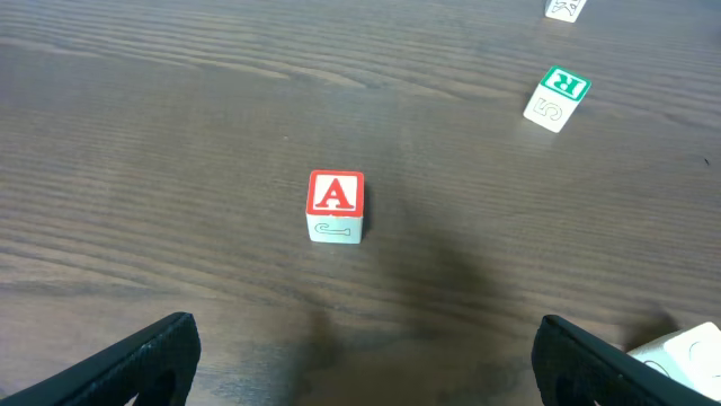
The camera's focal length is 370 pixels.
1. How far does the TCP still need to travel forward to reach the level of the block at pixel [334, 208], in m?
0.101 m
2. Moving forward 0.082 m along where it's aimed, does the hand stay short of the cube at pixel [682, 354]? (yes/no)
no
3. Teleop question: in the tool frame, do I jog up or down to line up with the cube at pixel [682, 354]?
down
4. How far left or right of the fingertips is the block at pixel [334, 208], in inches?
0.6 in to the left
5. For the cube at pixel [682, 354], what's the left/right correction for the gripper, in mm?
142 mm to the right
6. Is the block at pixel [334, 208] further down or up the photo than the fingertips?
up
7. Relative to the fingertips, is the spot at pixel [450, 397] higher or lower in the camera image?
lower
